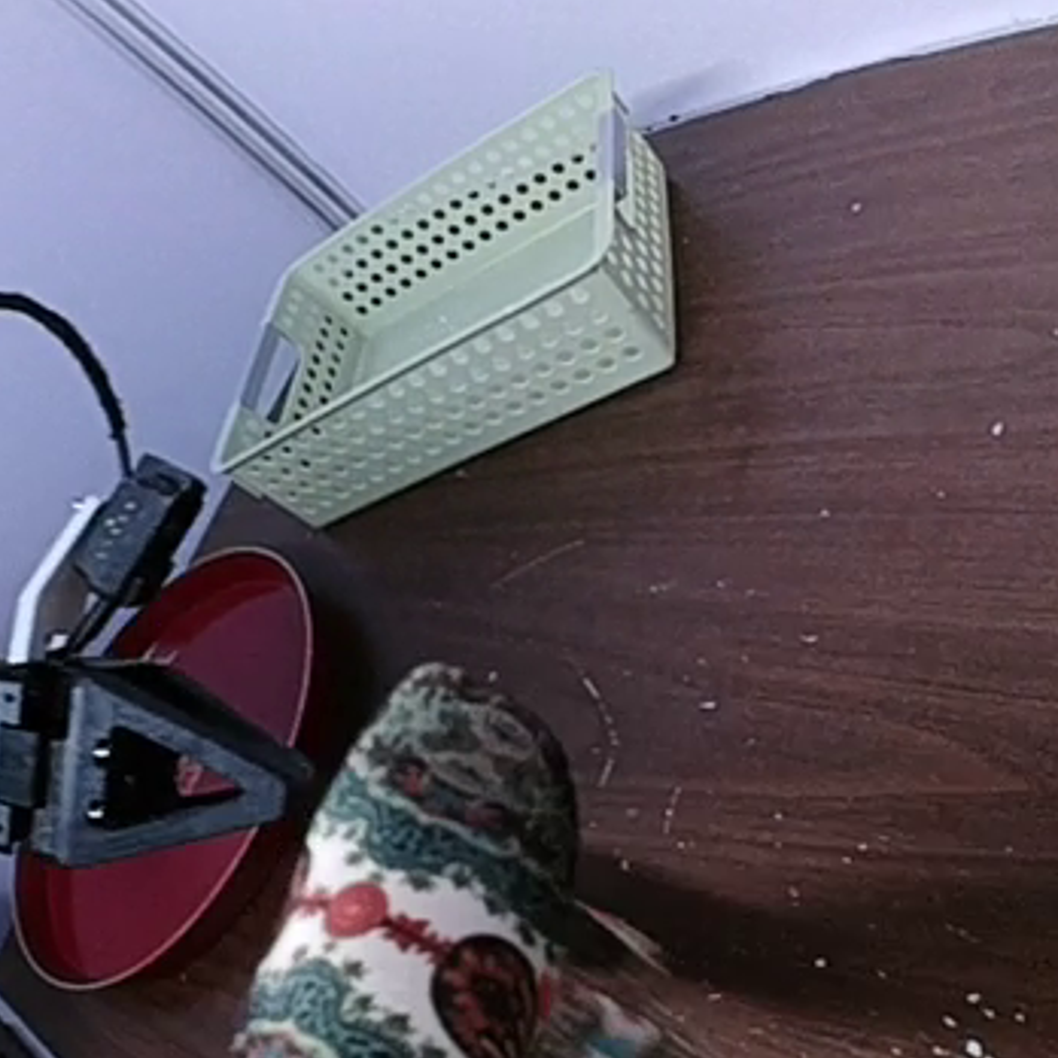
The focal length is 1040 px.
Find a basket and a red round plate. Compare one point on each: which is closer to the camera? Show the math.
Basket: at (506, 314), depth ≈ 47.9 cm
Red round plate: at (229, 624), depth ≈ 68.9 cm
Compare the depths: 47.9 < 68.9
Closer to the camera: basket
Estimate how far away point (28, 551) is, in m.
0.766
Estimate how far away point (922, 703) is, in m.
0.323
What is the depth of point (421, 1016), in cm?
8.0
